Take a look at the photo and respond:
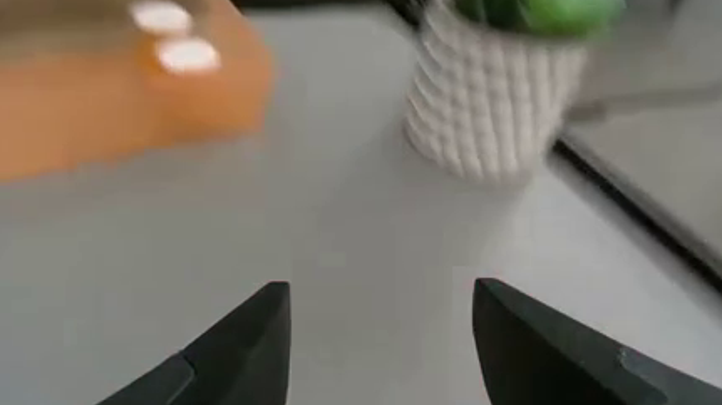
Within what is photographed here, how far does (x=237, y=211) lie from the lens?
389 mm

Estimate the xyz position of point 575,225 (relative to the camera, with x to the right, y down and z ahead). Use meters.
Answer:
(0.167, 0.018, 0.431)

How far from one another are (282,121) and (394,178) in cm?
11.7

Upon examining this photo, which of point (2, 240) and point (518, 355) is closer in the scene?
point (518, 355)

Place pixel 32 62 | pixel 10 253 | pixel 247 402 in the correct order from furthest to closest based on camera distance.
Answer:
1. pixel 32 62
2. pixel 10 253
3. pixel 247 402

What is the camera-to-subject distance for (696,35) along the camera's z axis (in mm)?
2964

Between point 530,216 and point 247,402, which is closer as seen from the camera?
point 247,402

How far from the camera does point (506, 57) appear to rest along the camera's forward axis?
38.8 centimetres

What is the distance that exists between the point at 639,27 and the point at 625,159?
1.317 meters

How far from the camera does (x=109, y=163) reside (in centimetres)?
40.9

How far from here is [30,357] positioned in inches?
11.13

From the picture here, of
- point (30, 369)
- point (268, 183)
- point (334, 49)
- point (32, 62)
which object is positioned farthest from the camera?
point (334, 49)

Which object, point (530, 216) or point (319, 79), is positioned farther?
point (319, 79)

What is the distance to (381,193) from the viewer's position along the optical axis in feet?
1.405

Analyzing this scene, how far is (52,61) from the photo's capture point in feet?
1.630

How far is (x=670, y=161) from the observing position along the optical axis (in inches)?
81.14

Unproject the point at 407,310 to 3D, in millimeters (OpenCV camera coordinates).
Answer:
(29, 68, 344)

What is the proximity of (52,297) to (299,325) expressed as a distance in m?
0.146

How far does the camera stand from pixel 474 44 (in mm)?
392

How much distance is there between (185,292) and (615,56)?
278.1 centimetres

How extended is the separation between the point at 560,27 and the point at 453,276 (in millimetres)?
188

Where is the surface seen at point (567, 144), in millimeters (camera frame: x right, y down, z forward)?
(184, -52, 496)

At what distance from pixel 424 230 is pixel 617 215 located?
0.168m
